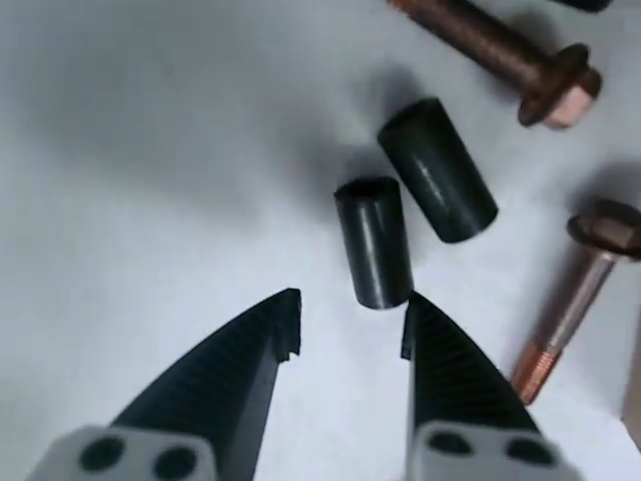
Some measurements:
Input: how long the black sleeve seen at (373, 242) is (millimeters)?
Output: Roughly 38 millimeters.
Input: Planning a pinch grasp on the black sleeve seen at (373, 242): how wide is it (millimeters)?
Output: About 18 millimeters across.
Input: Not the pixel distance, the real one: how far is the copper bolt seen at (498, 49) from the black sleeve seen at (373, 242) (millimeters)?
Output: Roughly 54 millimeters in a straight line.
Input: How far does the camera sit from the black sleeve seen at (373, 242) (millimeters)?
Output: Looks like 121 millimeters.
